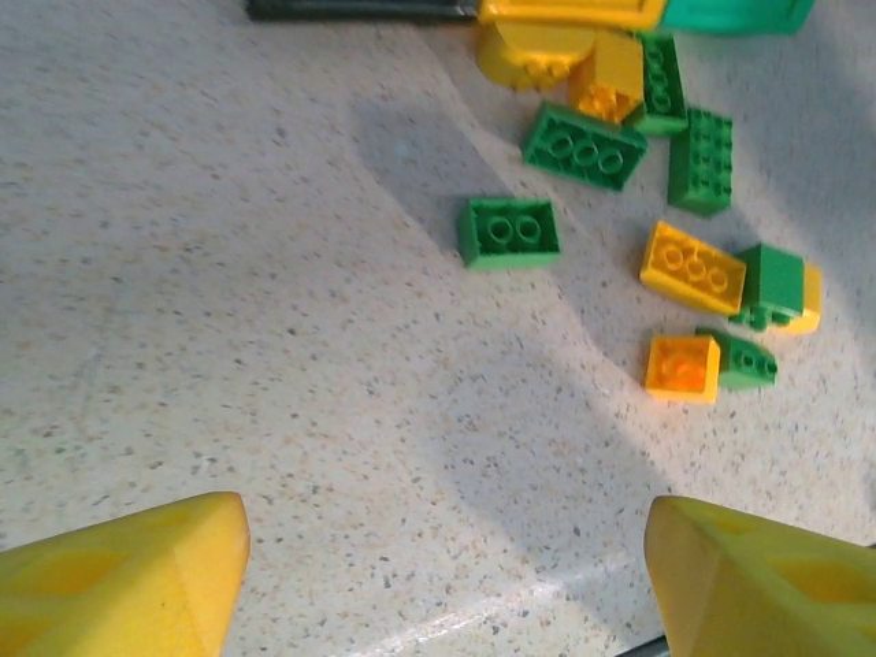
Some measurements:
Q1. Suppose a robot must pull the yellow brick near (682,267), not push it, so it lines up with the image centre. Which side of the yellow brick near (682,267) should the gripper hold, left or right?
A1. left

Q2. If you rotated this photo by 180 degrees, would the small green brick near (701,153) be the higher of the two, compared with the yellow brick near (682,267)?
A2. no

